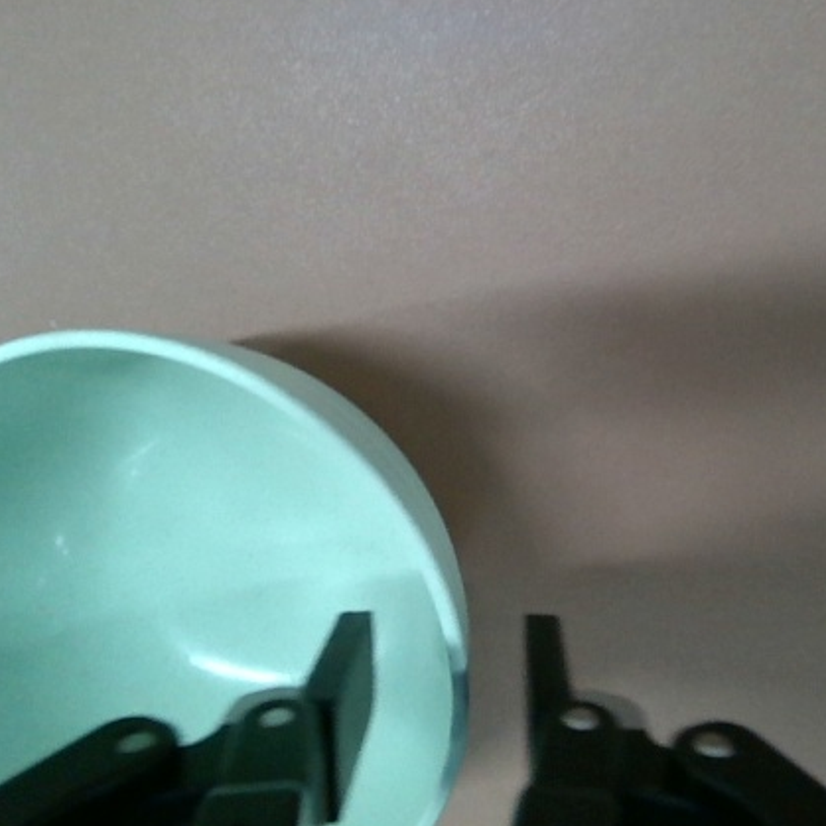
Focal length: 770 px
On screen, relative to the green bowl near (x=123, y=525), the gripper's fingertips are lower.
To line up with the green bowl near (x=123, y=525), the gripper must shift left.
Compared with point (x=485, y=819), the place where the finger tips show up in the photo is higher.
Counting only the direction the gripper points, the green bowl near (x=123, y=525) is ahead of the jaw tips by 3.4 centimetres.
